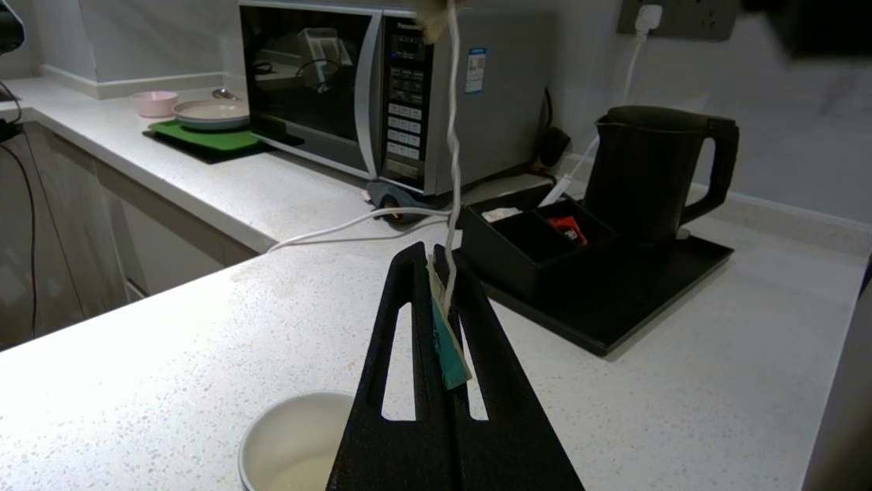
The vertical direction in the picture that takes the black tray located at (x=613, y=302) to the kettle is up.
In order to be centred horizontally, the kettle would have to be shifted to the left.
